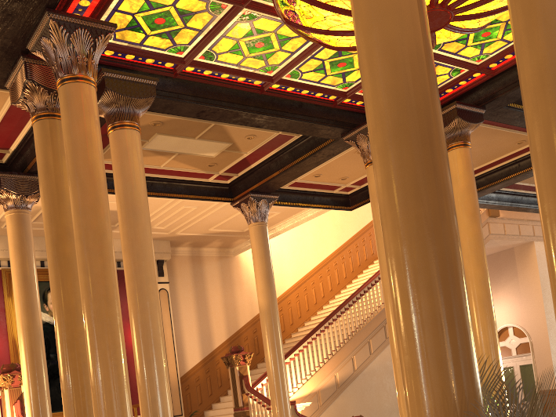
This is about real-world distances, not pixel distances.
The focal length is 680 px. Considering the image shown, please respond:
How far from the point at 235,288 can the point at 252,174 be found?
20.8 feet

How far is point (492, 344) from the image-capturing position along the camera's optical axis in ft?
30.5

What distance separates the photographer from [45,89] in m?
7.40

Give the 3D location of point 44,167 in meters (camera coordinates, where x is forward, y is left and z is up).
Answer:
(7.30, 2.41, 0.40)

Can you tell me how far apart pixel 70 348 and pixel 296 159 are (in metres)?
5.73

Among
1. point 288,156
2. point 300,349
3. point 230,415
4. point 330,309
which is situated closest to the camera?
point 288,156

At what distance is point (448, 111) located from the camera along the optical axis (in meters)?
10.1

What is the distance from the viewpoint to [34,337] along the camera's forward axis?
969cm

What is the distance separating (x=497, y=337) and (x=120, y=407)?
5.67 meters

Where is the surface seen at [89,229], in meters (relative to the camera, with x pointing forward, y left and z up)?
(6.42, 1.73, -0.20)

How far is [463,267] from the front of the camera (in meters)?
3.13

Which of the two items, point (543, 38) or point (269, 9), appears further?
point (269, 9)

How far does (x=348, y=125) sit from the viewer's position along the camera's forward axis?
34.1 ft

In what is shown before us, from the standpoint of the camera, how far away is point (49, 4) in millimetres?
6642

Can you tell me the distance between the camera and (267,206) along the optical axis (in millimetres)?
12803

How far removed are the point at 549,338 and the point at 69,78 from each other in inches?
657

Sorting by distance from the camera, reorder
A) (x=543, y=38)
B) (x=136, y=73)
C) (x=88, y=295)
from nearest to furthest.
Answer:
(x=543, y=38), (x=88, y=295), (x=136, y=73)

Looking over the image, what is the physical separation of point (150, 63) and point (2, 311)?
816cm

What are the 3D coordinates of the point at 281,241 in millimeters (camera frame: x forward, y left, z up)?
(19509, -96, -922)

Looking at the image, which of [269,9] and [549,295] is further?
[549,295]

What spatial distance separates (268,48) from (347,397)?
8.53 metres

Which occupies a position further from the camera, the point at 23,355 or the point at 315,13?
the point at 23,355

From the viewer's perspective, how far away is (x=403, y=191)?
124 inches
